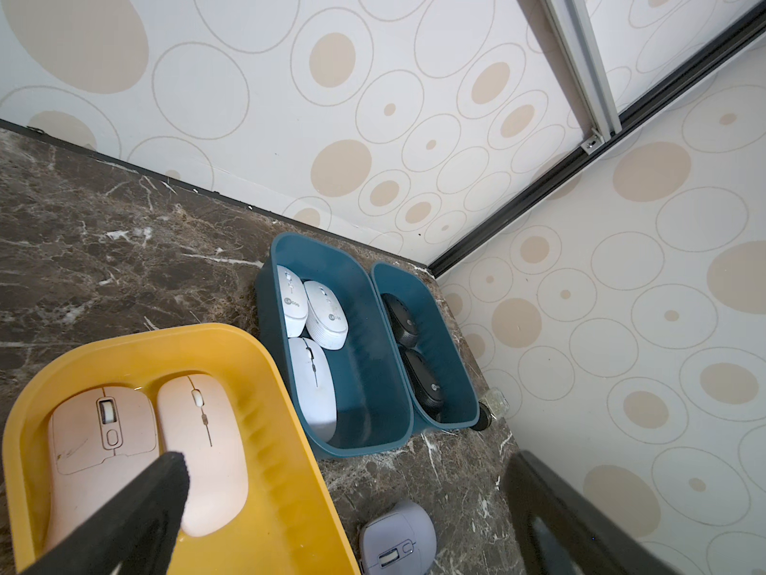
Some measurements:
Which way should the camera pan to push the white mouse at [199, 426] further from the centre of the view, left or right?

right

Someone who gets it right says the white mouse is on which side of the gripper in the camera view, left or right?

left

